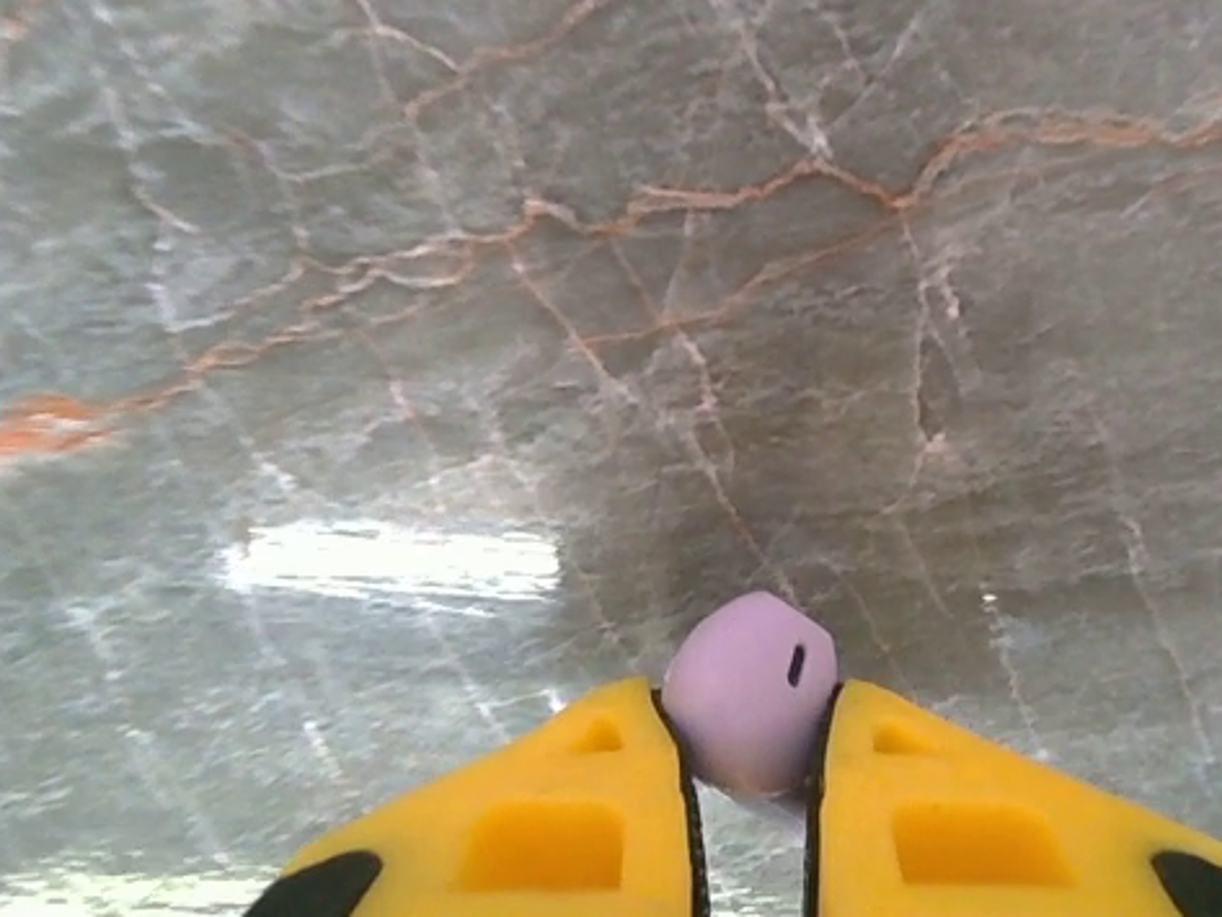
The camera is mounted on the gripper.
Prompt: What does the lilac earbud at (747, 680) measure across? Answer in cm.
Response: 1.4 cm

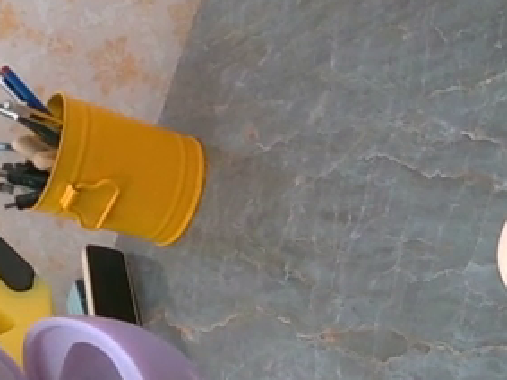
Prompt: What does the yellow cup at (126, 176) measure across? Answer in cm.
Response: 11.4 cm

